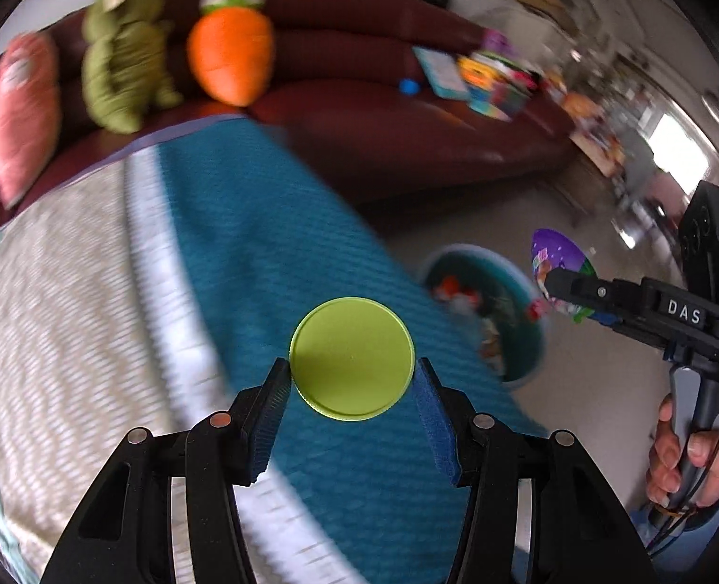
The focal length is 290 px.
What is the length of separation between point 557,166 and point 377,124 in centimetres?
120.6

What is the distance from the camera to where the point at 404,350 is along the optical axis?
12.2 cm

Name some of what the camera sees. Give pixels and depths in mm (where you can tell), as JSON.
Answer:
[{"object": "carrot plush", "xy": [231, 53]}, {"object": "green plush", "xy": [122, 67]}, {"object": "bin", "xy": [489, 313], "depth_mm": 458}, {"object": "lime-green lid", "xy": [352, 358], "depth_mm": 119}, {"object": "teal cloth", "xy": [273, 214], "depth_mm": 299}, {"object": "dark red sofa", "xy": [406, 129], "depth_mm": 658}]

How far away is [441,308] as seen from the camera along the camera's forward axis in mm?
281

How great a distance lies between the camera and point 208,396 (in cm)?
18.6

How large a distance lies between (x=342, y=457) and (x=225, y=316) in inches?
5.72

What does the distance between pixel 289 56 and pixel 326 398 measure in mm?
1017

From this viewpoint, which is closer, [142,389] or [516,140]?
[142,389]

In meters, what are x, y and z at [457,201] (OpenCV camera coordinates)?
(0.333, -0.307, 0.913)

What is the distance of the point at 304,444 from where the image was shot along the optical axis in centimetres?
18.5

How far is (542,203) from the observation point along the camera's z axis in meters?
1.561

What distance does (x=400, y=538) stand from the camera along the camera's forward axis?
15.6cm

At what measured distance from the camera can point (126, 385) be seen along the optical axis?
171 millimetres

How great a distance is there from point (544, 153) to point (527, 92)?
1.394 ft

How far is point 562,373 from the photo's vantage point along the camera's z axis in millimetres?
885

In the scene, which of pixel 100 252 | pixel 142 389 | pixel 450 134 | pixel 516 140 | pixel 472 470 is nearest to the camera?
pixel 472 470

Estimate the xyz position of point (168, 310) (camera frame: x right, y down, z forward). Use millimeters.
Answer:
(-166, 16, 215)

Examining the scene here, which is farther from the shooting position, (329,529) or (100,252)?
(100,252)
